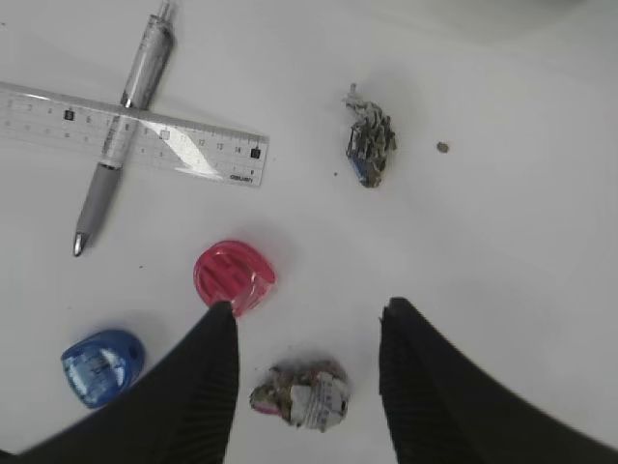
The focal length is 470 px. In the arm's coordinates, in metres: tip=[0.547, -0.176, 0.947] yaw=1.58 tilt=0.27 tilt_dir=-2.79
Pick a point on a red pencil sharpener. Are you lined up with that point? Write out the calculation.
Red pencil sharpener: at (233, 273)
Going straight down, the gripper lands at: (325, 213)
Error right in the image ≈ -0.049 m
Error up in the image ≈ -0.031 m
Image right, in the arm's axes = (cos(yaw), sin(yaw)) = (cos(1.58), sin(1.58)) = (-0.009, 1.000)
Image up, in the arm's axes = (-sin(yaw), cos(yaw)) = (-1.000, -0.009)
Move = error right × image right + error up × image up = -0.049 × (-0.009, 1.000) + (-0.031) × (-1.000, -0.009) = (0.031, -0.049) m
New position = tip + move = (0.547, -0.176) + (0.031, -0.049) = (0.578, -0.225) m
Length of the move = √(0.031² + (-0.049)²) = 0.058 m
Lined up (within 0.02 m)? 0.058 ≥ 0.02, so no
